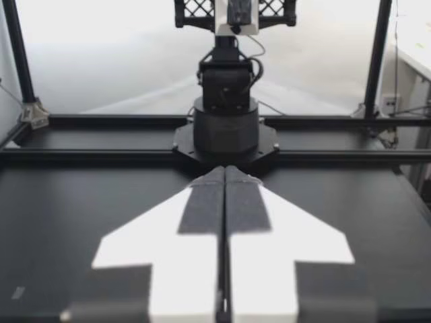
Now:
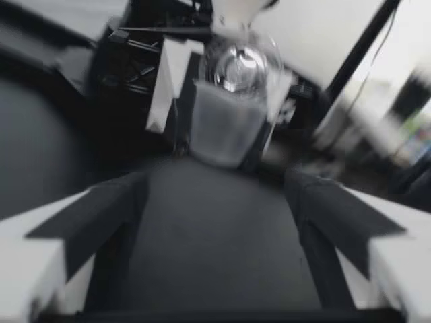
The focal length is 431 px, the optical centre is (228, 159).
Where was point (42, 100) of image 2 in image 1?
[173, 172]
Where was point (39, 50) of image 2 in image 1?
[155, 138]
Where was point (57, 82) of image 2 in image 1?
[176, 156]
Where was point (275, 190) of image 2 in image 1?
[350, 173]
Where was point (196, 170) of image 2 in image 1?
[288, 180]
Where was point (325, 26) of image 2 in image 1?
[347, 29]
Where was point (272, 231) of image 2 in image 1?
[354, 204]
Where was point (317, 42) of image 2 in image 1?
[345, 43]
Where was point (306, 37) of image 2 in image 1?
[336, 43]
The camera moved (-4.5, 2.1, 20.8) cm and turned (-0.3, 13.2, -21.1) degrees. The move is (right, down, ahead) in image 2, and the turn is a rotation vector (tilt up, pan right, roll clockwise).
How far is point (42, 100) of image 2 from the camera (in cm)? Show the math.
Same point in image 1: (173, 172)
Lens distortion: small
With the camera's turn undone = (173, 172) rotated by (0.3, -13.2, 21.1) degrees = (69, 130)
Disparity in y = 130 - 100 = 30 px
Pixels from centre = 130 - 159 = -29 px
Depth = (focal length * move down - pixels from centre * move ahead) / disparity = (431 * 2.1 - (-29) * 20.8) / 30 = (905.1 - (-603.2)) / 30 = 1508.3 / 30 = 50.3 cm
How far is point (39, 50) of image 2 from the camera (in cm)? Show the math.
Same point in image 1: (155, 138)
Lens distortion: small
With the camera's turn undone = (155, 138) rotated by (0.3, -13.2, 21.1) degrees = (63, 89)
Disparity in y = 89 - 50 = 39 px
Pixels from centre = 89 - 159 = -70 px
Depth = (focal length * move down - pixels from centre * move ahead) / disparity = (431 * 2.1 - (-70) * 20.8) / 39 = (905.1 - (-1456)) / 39 = 2361.1 / 39 = 60.5 cm
